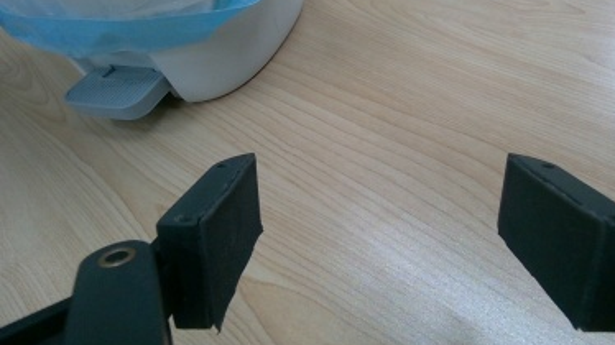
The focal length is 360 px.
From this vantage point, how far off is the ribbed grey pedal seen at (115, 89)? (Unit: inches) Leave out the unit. 9.5
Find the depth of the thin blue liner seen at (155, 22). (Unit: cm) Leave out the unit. 19.8
